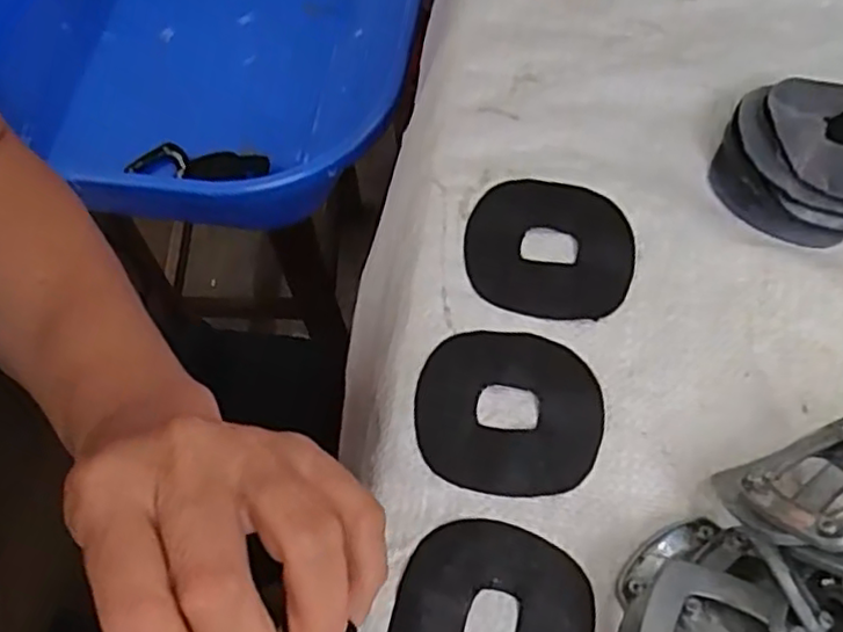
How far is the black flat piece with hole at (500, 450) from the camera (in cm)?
33.0
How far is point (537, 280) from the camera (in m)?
0.36
